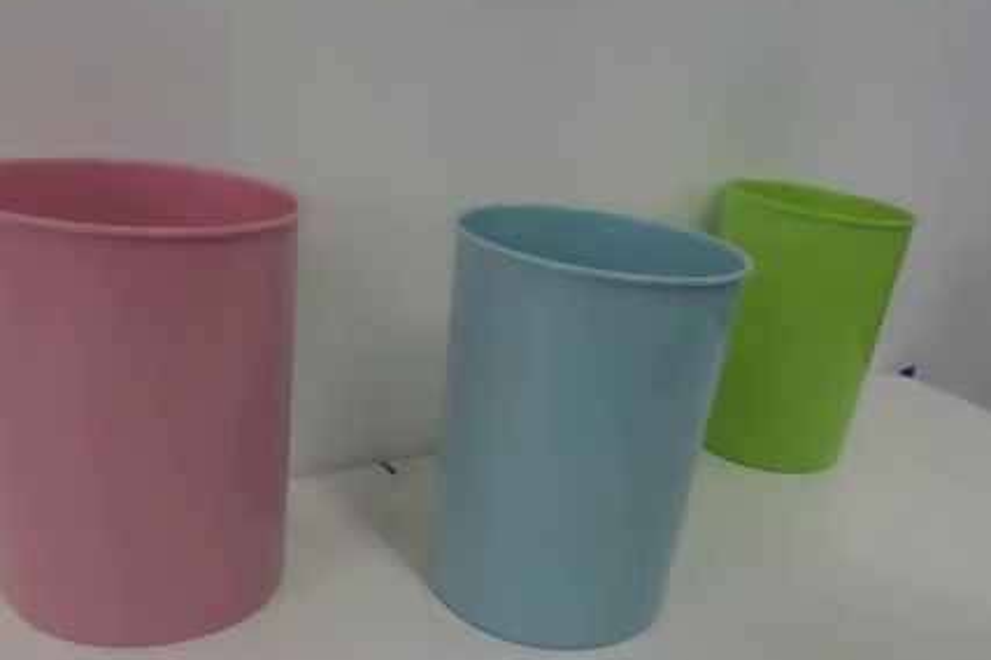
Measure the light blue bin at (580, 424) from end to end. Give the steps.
True size ≈ 26.9 cm
Edge pixels: (562, 650), (606, 215)
Size in the image = √((606 - 562)² + (650 - 215)²) = 437 px
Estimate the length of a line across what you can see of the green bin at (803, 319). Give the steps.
True size ≈ 27.0 cm
Edge pixels: (735, 464), (819, 186)
Size in the image = √((819 - 735)² + (464 - 186)²) = 290 px
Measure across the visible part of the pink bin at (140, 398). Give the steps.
True size ≈ 27.3 cm
Edge pixels: (148, 163), (148, 644)
Size in the image = 644 - 163 = 481 px
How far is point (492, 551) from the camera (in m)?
0.515
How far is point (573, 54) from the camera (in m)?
0.659
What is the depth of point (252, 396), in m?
0.469
